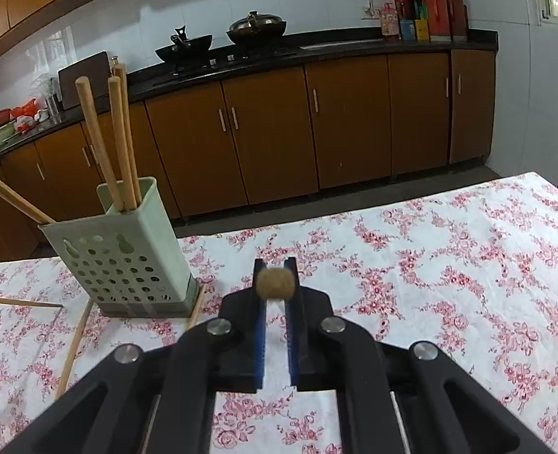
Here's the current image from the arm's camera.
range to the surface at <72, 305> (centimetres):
33.0
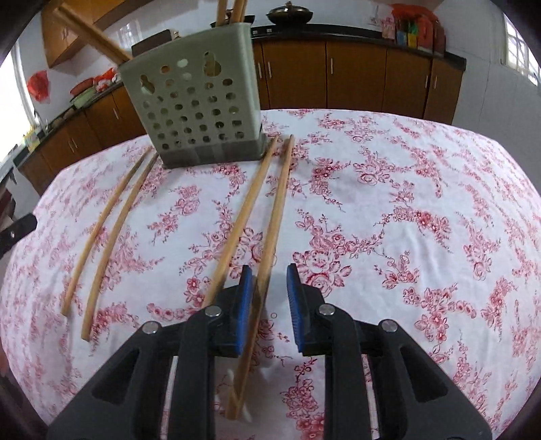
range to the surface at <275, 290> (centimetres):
12.5
